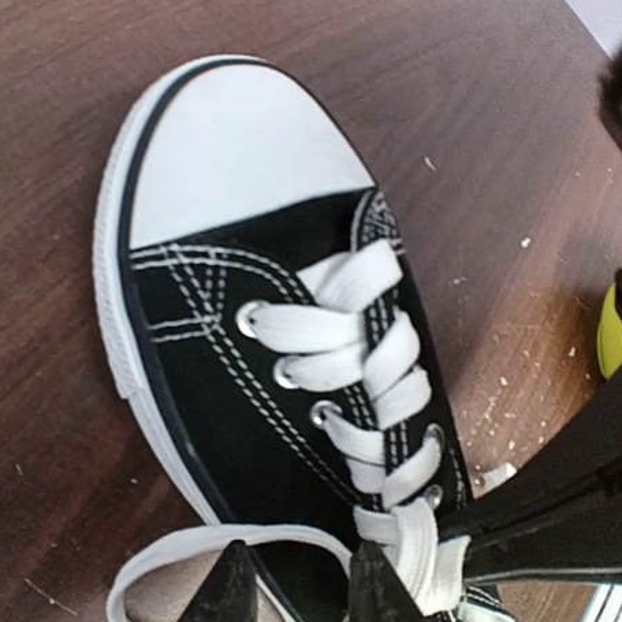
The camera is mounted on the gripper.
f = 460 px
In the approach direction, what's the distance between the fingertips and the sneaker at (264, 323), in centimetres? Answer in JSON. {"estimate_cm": 3.7}
